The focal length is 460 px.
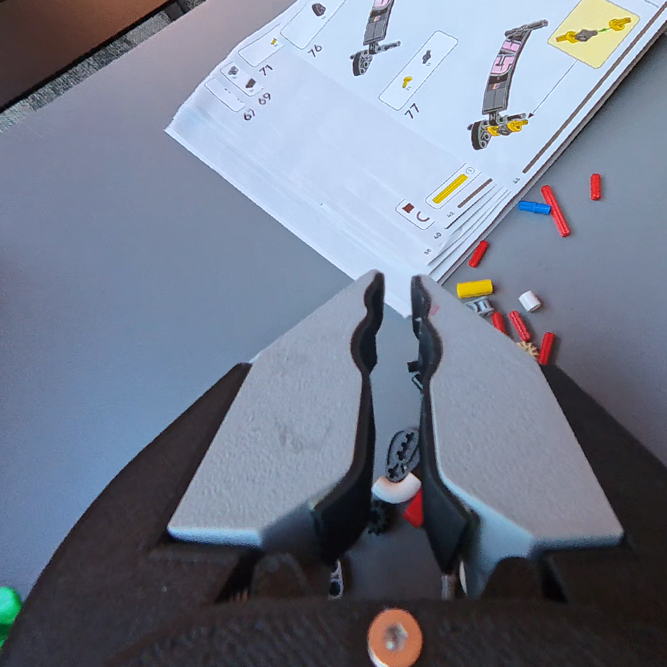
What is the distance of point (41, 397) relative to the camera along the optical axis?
0.788ft

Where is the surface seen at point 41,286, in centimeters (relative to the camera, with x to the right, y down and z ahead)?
(-14.7, -2.6, 26.3)

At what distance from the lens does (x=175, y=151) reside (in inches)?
11.09

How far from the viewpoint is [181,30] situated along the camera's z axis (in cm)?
31.8

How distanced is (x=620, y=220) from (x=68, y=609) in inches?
10.10

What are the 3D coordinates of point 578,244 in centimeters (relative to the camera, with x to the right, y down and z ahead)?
(12.7, -4.6, 21.7)

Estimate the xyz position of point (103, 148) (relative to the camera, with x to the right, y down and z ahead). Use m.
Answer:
(-0.131, -0.111, 0.291)

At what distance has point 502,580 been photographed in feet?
0.185

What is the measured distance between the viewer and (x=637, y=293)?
0.665 feet

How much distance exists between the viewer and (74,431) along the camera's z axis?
23.1 cm

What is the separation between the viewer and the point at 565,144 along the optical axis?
0.234 metres

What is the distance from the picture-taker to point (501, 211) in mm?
224

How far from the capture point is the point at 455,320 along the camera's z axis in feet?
0.343
